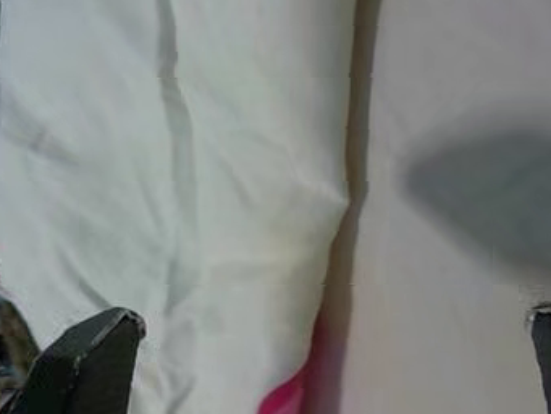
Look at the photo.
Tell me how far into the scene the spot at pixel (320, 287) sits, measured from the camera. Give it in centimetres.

That's 14.8 centimetres.

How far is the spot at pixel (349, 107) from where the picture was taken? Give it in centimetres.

12.3 centimetres.

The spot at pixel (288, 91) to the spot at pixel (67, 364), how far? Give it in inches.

Best guess: 2.5 inches.

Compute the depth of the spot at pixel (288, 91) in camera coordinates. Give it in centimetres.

Roughly 12.1 centimetres from the viewpoint.

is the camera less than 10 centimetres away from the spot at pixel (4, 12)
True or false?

False.

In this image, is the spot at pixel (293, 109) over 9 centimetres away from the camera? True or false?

True.

